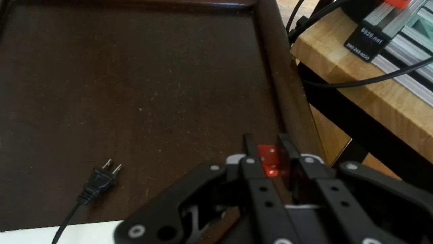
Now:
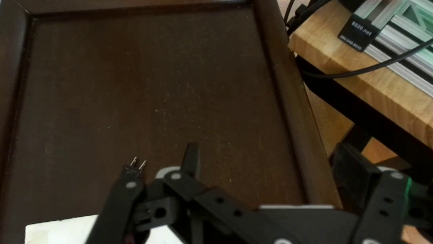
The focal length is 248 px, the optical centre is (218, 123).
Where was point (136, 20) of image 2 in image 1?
[128, 13]
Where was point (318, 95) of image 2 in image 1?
[317, 108]
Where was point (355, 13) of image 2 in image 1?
[365, 19]
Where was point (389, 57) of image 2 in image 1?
[397, 68]
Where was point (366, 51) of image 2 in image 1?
[373, 62]
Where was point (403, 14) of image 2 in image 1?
[412, 26]
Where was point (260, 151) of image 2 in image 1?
hidden
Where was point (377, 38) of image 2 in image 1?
[387, 47]
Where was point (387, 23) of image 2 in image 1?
[397, 33]
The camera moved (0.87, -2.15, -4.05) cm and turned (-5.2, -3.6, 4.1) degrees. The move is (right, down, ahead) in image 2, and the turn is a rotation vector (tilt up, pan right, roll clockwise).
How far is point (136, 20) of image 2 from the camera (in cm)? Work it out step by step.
Same point in image 1: (128, 13)
Lens distortion: small
With the camera's turn undone = (128, 13) rotated by (5.2, 3.6, -4.1) degrees = (133, -6)
Shift in y = -6 − 20 = -26 px
Pixels from centre = -6 − 123 = -129 px
Depth = (focal length × move down − pixels from centre × move ahead) / shift = (248 × (-2.15) − (-129) × (-4.05)) / (-26) = (-533.2 − 522.45) / (-26) = -1055.65 / (-26) = 40.6 cm
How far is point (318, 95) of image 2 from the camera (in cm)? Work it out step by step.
Same point in image 1: (317, 108)
Lens distortion: small
With the camera's turn undone = (317, 108) rotated by (5.2, 3.6, -4.1) degrees = (335, 77)
Shift in y = 77 − 95 = -18 px
Pixels from centre = 77 − 123 = -46 px
Depth = (focal length × move down − pixels from centre × move ahead) / shift = (248 × (-2.15) − (-46) × (-4.05)) / (-18) = (-533.2 − 186.3) / (-18) = -719.5 / (-18) = 40.0 cm
